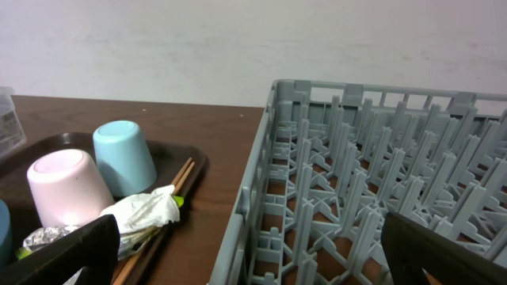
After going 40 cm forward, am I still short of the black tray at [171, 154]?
no
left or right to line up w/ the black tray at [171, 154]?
Easy: left.
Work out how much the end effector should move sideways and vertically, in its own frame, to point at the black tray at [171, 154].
Move the gripper 13.5 cm to the left and 12.7 cm down.
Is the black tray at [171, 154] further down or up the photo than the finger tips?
The black tray at [171, 154] is further up in the photo.
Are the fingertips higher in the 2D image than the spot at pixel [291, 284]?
Yes.
